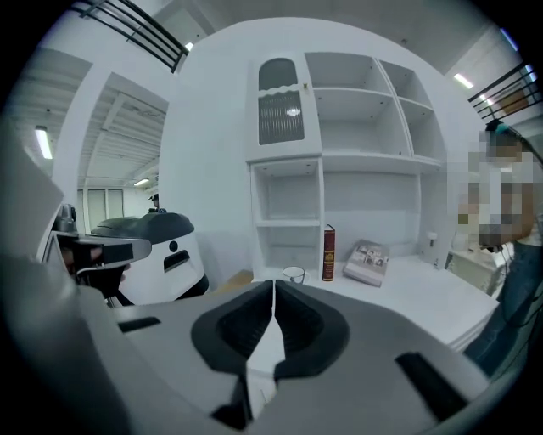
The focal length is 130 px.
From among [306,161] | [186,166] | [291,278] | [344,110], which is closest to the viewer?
[291,278]

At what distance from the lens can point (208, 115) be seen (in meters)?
0.841

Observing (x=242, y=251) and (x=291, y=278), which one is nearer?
(x=291, y=278)

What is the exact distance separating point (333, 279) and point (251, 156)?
0.631m

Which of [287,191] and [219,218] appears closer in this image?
[287,191]

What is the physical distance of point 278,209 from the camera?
0.753m

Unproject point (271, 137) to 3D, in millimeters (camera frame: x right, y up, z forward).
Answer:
(-9, 320, 465)

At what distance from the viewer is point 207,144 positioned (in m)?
0.862

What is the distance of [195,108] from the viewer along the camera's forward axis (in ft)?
2.866

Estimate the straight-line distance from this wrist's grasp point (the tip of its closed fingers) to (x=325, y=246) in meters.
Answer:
0.438

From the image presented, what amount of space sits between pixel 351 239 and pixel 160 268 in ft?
3.290

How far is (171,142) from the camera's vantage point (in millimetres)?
978

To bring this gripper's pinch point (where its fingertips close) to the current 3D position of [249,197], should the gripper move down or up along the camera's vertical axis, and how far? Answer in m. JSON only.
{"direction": "up", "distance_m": 0.136}

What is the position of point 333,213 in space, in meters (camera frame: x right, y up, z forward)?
(0.342, 0.020, 0.696)

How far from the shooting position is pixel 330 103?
0.482 meters

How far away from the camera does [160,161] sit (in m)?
1.039

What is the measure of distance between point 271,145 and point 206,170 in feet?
2.151

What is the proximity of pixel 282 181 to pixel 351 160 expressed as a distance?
1.264ft

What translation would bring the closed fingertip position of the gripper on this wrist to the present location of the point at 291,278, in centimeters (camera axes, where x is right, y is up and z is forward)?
(6.7, -15.0, 29.4)

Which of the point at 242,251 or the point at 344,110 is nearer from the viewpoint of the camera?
the point at 344,110

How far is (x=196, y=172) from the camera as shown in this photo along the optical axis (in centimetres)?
91.2

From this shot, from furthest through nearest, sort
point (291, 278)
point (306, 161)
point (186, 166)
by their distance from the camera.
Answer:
1. point (186, 166)
2. point (306, 161)
3. point (291, 278)

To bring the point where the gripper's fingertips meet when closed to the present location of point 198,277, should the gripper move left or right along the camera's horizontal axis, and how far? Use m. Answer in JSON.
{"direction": "left", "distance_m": 0.450}

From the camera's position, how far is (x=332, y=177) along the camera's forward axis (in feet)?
2.215

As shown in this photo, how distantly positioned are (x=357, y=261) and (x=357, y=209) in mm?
303

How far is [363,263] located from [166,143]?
6.170 feet

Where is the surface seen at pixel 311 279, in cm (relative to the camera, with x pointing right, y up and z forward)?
(16.8, -27.4, 51.6)
